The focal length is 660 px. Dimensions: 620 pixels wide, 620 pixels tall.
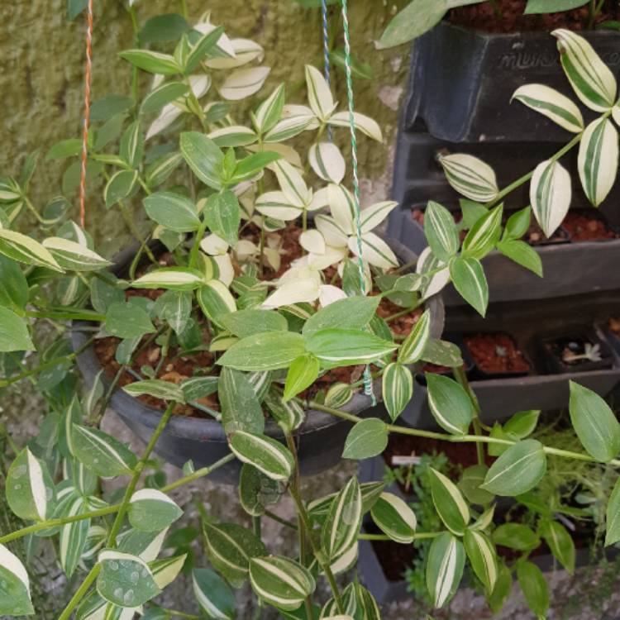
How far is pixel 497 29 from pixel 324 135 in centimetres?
29

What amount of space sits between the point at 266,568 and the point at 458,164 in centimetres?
46

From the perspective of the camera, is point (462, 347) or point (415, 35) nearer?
point (415, 35)

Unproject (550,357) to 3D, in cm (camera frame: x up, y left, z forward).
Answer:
(-8, -40, 109)

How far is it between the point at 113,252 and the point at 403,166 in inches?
16.8

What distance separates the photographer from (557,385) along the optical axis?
3.30 ft

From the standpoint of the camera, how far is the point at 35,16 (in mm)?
772

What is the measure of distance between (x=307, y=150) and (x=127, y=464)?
0.57 meters

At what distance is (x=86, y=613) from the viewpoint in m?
0.51

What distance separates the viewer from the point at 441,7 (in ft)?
1.96

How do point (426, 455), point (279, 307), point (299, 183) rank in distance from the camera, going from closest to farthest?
1. point (279, 307)
2. point (299, 183)
3. point (426, 455)

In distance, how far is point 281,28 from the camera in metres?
0.85

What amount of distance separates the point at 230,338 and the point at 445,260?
0.21 m

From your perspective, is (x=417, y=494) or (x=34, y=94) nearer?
(x=34, y=94)

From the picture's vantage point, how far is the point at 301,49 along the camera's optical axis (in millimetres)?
869

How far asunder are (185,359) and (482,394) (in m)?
0.47

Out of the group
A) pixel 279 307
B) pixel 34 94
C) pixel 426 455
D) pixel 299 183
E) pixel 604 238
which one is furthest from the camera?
pixel 426 455

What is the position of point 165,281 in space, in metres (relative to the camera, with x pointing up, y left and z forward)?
(0.02, 0.12, 0.54)

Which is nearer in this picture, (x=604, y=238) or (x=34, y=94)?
(x=34, y=94)

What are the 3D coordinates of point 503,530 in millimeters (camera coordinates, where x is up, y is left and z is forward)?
(-296, -260, 882)

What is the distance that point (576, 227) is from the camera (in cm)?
100

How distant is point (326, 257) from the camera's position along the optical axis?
0.65 meters

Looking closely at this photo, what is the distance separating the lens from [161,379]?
69cm
